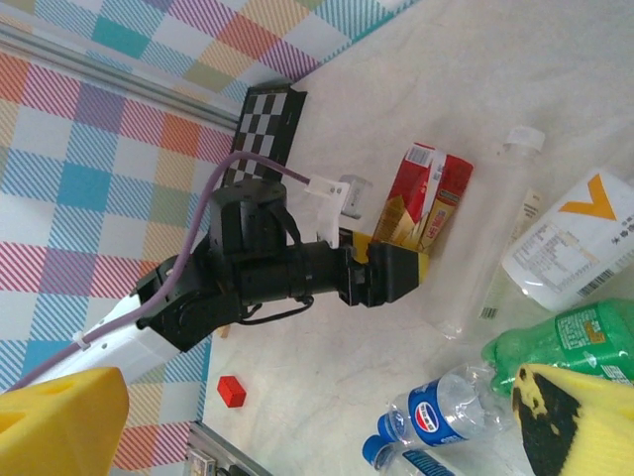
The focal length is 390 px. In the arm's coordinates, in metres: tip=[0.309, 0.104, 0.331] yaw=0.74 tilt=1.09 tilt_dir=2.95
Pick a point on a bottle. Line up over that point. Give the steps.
Bottle: at (454, 409)
Going straight down, the gripper lands at: (620, 375)
Offset right in the picture ≈ -0.126 m
Offset up in the picture ≈ -0.027 m
Picture right, in the arm's axes = (cos(yaw), sin(yaw)) = (cos(0.74), sin(0.74)) = (0.738, 0.674)
Picture up, in the arm's axes = (-sin(yaw), cos(yaw)) = (-0.674, 0.738)
Move = offset right · picture right + offset up · picture up = -0.126 · (0.738, 0.674) + (-0.027) · (-0.674, 0.738) = (-0.075, -0.105) m
New position = tip + move = (0.309, 0.104) + (-0.075, -0.105) = (0.234, -0.001) m
Distance to move = √((-0.075)² + (-0.105)²) = 0.129 m
Lined up to begin with (within 0.02 m)? 0.129 ≥ 0.02, so no
